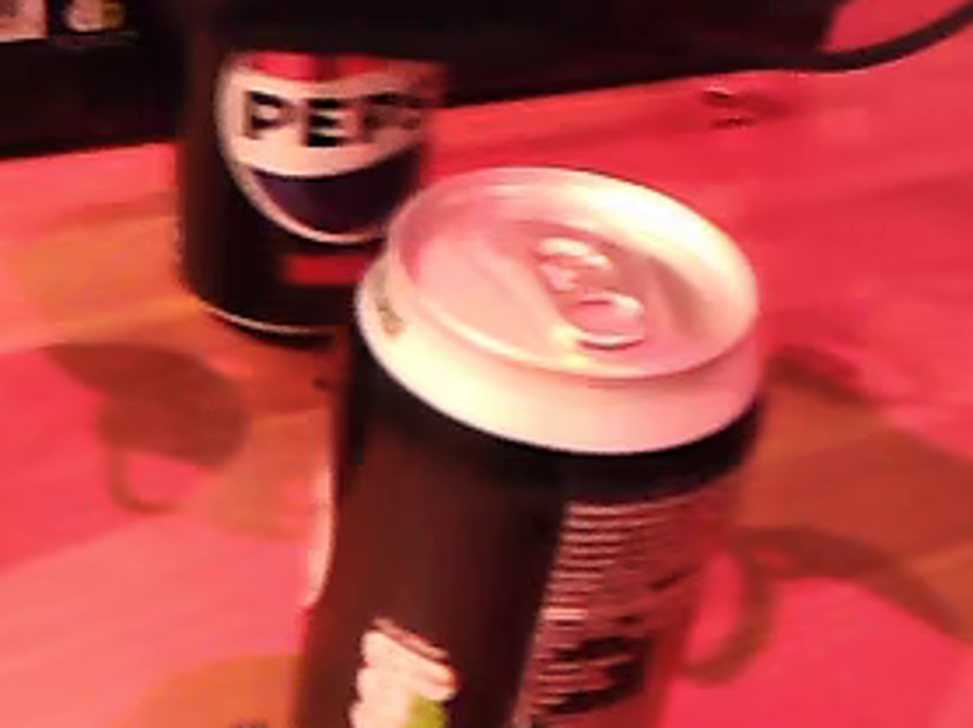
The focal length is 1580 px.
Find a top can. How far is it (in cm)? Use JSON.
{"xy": [561, 306], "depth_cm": 22.4}
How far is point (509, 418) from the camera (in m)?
0.215
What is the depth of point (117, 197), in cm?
45.0
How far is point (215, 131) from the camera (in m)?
0.371
